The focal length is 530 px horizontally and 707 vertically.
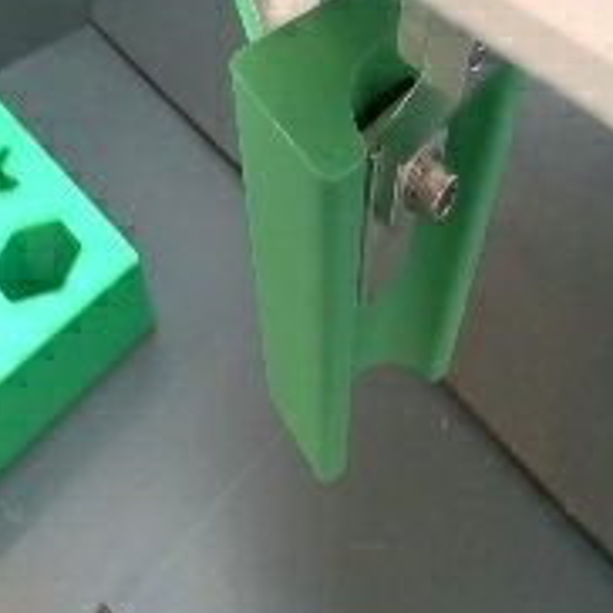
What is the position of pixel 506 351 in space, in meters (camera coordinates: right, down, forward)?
(0.120, 0.021, 0.311)

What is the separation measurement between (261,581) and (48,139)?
336mm

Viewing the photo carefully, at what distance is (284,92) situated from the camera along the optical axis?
112 mm

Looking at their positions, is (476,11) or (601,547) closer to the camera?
(476,11)

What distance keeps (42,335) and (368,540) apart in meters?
0.200

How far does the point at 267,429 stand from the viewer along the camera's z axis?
322mm

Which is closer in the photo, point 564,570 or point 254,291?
point 564,570

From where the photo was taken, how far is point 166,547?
285 mm

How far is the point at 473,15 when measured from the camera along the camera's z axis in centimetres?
7.3

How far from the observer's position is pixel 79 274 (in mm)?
312

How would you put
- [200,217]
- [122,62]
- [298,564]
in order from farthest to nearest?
1. [122,62]
2. [200,217]
3. [298,564]

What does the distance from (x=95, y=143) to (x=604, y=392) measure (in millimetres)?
402

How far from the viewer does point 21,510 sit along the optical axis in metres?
0.293

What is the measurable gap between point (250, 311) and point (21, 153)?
0.577ft

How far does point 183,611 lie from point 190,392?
0.102 m

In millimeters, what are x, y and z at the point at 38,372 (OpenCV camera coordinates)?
(-150, 28, 294)

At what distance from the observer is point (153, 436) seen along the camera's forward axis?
0.318 m

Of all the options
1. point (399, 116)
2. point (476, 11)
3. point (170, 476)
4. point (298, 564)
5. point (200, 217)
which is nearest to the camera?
point (476, 11)

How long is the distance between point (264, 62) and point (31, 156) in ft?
0.999

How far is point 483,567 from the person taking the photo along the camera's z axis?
0.283 m

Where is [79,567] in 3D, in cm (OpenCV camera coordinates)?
(-12.2, 10.6, 27.9)

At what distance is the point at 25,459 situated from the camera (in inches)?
12.12

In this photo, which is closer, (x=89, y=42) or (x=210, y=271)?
(x=210, y=271)
